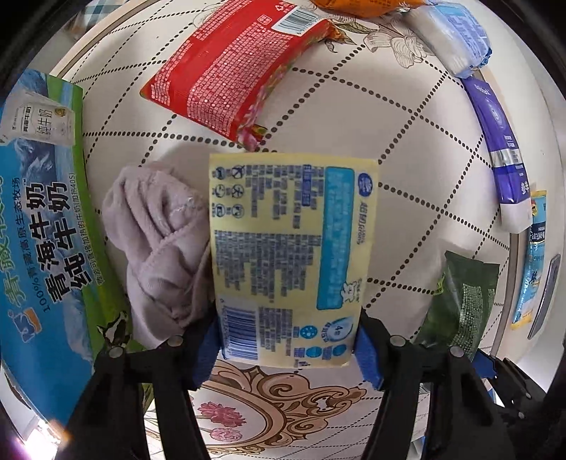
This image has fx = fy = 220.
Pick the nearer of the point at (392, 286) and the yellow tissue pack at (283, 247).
The yellow tissue pack at (283, 247).
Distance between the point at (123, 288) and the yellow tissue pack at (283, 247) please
~108 millimeters.
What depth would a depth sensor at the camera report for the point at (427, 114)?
~85 millimeters.
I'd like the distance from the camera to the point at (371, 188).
~72 millimeters.
